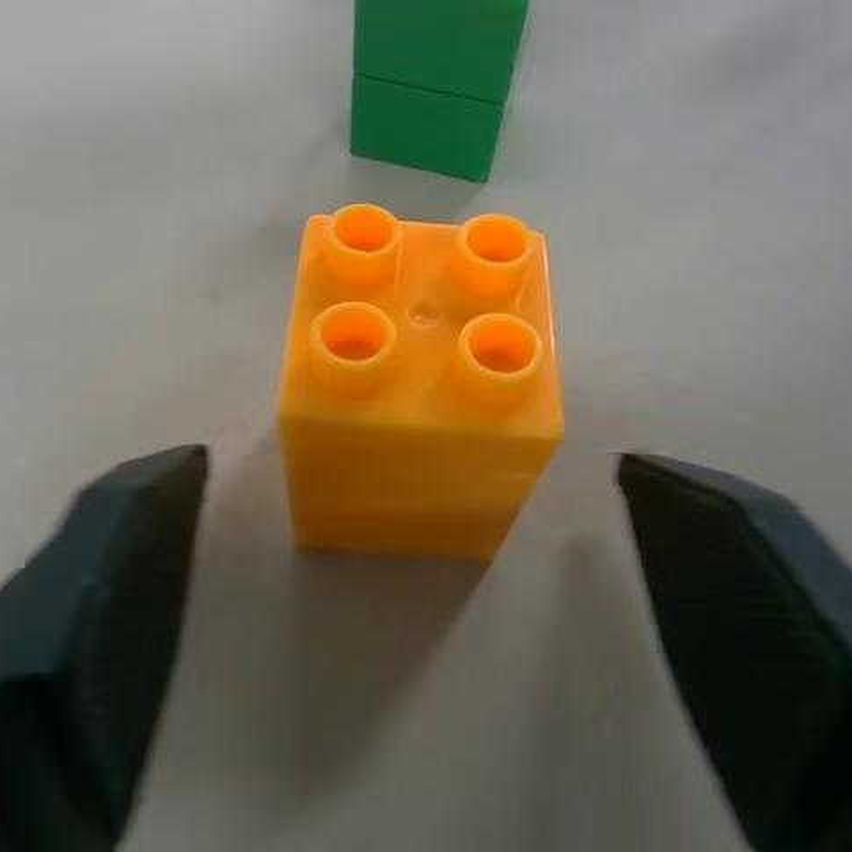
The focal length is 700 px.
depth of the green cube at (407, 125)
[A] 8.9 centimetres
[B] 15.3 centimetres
[B] 15.3 centimetres
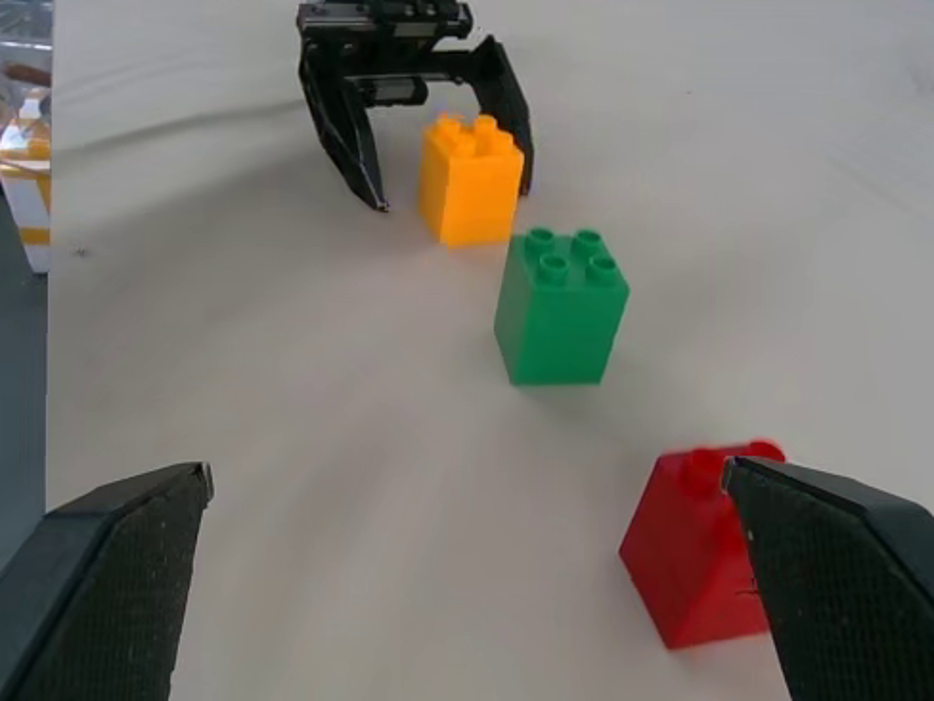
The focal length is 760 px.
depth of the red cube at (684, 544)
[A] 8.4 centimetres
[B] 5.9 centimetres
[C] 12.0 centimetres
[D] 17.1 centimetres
[D] 17.1 centimetres
